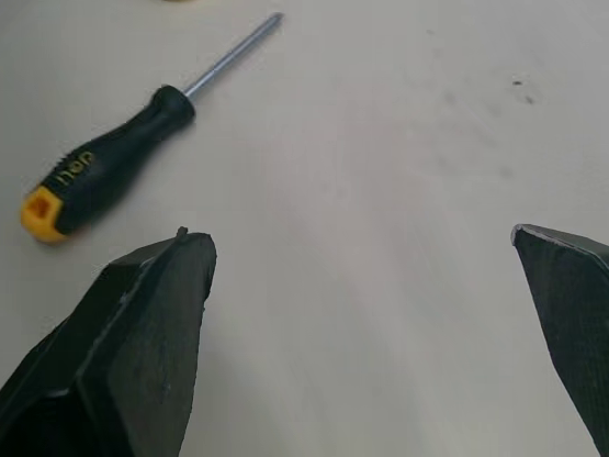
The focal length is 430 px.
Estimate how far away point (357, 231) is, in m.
0.18
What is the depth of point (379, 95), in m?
0.21
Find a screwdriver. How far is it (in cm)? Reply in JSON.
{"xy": [93, 176], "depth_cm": 17.1}
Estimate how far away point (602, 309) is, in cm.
6.8
